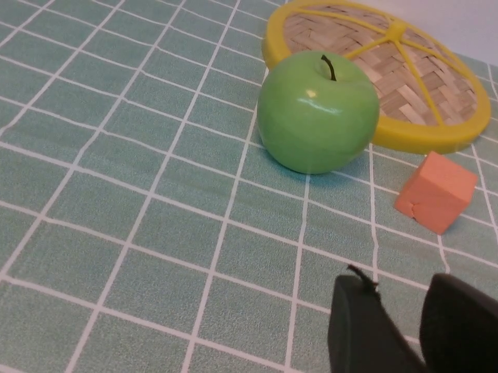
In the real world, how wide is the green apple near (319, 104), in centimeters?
It's about 7.7 centimeters across.
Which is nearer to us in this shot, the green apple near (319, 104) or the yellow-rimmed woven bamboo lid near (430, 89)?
The green apple is closer to the camera.
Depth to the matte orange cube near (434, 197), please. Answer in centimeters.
About 30.9 centimeters from the camera.
